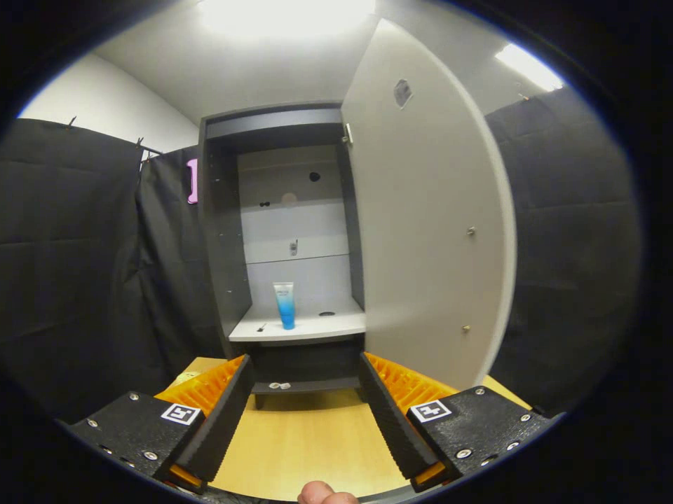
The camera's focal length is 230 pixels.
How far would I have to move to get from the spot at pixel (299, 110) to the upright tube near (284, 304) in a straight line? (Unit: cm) 56.6 cm
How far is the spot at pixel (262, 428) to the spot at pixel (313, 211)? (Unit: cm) 77.3 cm
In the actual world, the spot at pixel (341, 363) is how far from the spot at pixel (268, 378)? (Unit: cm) 22.2 cm
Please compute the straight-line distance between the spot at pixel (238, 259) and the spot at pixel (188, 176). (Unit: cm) 80.5 cm
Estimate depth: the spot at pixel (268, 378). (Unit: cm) 53.2 cm
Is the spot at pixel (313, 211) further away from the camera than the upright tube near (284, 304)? yes
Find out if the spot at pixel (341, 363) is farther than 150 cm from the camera no
